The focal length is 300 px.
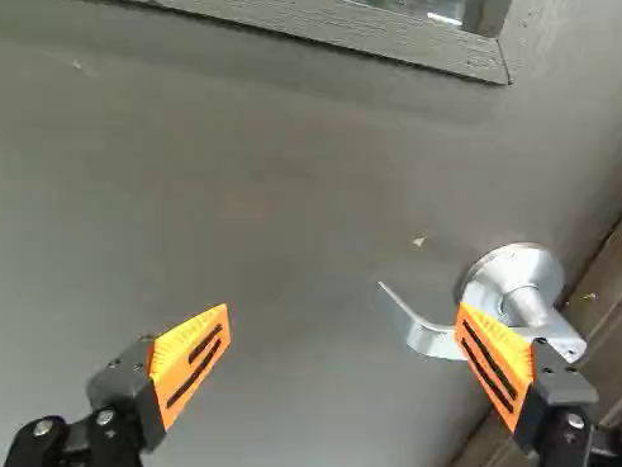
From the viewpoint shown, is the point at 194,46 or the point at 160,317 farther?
the point at 160,317

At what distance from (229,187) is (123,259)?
0.10 m

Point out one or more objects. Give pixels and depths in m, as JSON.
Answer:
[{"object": "lever handle", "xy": [527, 309], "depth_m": 0.209}]

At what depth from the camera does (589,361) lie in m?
0.23

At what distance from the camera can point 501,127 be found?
0.19 metres

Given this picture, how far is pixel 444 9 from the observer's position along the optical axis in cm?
17.6

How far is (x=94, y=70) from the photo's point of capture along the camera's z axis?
181 mm

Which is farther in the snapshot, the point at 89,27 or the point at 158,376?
the point at 89,27

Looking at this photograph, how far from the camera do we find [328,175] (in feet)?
0.68

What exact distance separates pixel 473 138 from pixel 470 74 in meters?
0.04

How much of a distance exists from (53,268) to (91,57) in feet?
0.51

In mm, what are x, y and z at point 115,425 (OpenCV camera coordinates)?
(-65, 65, 104)

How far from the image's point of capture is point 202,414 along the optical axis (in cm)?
31.9

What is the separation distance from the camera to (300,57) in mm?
176

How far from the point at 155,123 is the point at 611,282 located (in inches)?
13.69

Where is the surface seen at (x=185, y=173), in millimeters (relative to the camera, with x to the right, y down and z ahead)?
(-82, -39, 207)

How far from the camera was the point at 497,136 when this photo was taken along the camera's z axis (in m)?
0.19

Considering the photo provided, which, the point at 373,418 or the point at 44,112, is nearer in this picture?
the point at 44,112
